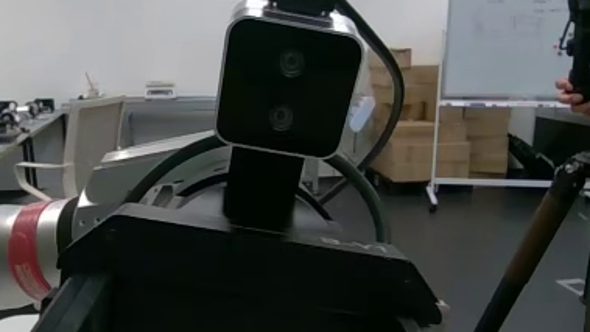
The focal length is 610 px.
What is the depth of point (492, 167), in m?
5.021
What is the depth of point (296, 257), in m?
0.186
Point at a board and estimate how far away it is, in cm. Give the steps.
Location: (494, 31)
Endpoints: (447, 34), (561, 34)
Span in the image = 561 - 447 = 114 px
True span ≈ 80.2 cm
Depth = focal length · true span / span in the image = 610 · 80.2 / 114 = 429.1 cm
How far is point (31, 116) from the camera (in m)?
4.142
